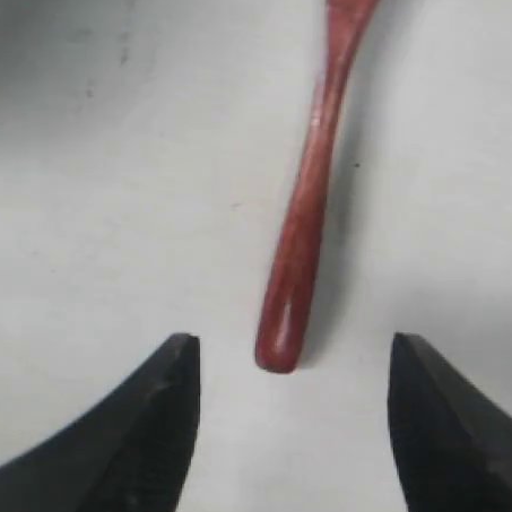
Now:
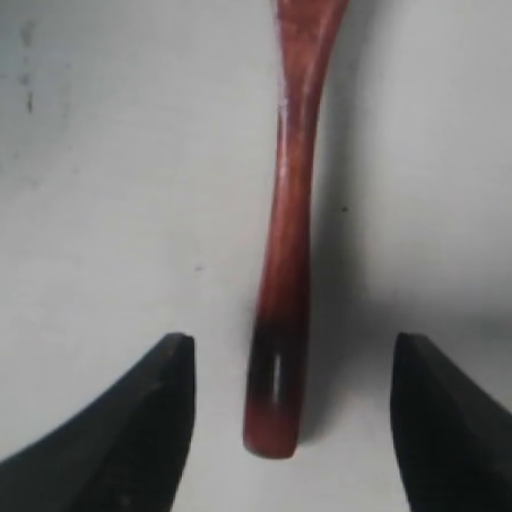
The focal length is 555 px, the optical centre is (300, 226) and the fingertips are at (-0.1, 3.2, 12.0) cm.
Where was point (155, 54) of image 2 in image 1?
[224, 26]
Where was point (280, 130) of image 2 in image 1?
[317, 90]
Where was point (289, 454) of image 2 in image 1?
[291, 371]
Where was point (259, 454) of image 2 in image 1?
[266, 369]
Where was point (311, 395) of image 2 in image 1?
[313, 324]
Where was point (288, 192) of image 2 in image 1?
[317, 140]
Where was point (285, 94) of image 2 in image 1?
[325, 61]
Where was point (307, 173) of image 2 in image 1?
[333, 128]
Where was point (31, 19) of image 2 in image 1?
out of view
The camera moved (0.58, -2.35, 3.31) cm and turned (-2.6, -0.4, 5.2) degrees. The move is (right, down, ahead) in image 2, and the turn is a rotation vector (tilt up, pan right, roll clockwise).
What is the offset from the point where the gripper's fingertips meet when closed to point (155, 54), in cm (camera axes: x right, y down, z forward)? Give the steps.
Same point in image 1: (224, 26)
Lens distortion: small
With the camera's turn undone = (224, 26) rotated by (2.6, 0.4, -5.2) degrees = (207, 5)
Shift in x = 207 - 155 = 52 px
Pixels from centre = 207 - 300 = -93 px
Depth = (focal length · move right - pixels from centre · move ahead) / shift = (555 · 0.58 - (-93) · 3.31) / 52 = (321.9 - (-307.83)) / 52 = 629.73 / 52 = 12.1 cm
Right of the camera = (x - centre x) · depth / focal length = (155 - 300) · 12.1 / 555 = -3.2 cm
Down from the camera = (y - centre y) · depth / focal length = (54 - 226) · 12.1 / 555 = -3.7 cm
From the fingertips = (right, down, depth) - fingertips = (-3.2, -3.7, 12.1) - (-0.1, 3.2, 12.0) = (-3.1, -6.9, 0.1) cm
Between the fingers? no
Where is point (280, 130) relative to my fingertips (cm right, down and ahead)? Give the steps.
Same point in image 1: (317, 90)
Lens distortion: small
With the camera's turn undone = (317, 90) rotated by (2.6, 0.4, -5.2) degrees = (307, 62)
Shift in y = 62 - 130 = -68 px
Pixels from centre = 62 - 226 = -164 px
Depth = (focal length · move down - pixels from centre · move ahead) / shift = (555 · (-2.35) - (-164) · 3.31) / (-68) = (-1304.25 - (-542.84)) / (-68) = -761.41 / (-68) = 11.2 cm
Right of the camera = (x - centre x) · depth / focal length = (280 - 300) · 11.2 / 555 = -0.4 cm
Down from the camera = (y - centre y) · depth / focal length = (130 - 226) · 11.2 / 555 = -1.9 cm
From the fingertips = (right, down, depth) - fingertips = (-0.4, -1.9, 11.2) - (-0.1, 3.2, 12.0) = (-0.3, -5.1, -0.8) cm
Between the fingers? no
